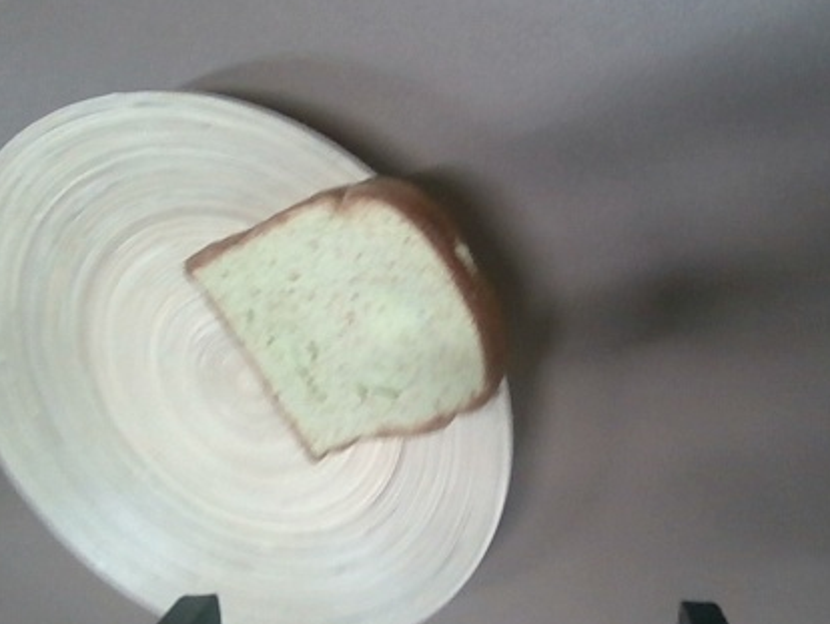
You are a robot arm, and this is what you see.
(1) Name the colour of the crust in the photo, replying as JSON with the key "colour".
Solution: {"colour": "brown"}
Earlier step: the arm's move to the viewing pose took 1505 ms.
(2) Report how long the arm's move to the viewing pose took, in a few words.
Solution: 1505 ms
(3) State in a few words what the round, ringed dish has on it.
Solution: a slice of bread
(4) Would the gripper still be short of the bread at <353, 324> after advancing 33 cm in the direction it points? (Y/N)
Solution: N.
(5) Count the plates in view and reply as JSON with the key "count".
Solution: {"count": 1}
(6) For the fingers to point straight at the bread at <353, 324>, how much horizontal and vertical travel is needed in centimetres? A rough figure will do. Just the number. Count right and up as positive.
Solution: (-6, +4)
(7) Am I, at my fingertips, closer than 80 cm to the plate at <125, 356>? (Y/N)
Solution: Y.
